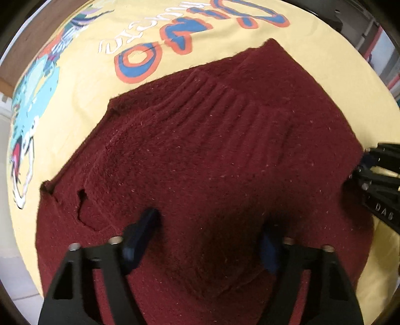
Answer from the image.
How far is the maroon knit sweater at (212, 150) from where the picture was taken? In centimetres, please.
11.3 cm

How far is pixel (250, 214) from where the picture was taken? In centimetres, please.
9.6 cm

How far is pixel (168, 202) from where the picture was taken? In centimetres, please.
10.8 cm

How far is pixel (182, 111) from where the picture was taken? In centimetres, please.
12.3 cm

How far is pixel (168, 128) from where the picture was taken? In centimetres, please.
12.2 cm

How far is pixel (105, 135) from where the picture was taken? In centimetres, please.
14.9 cm

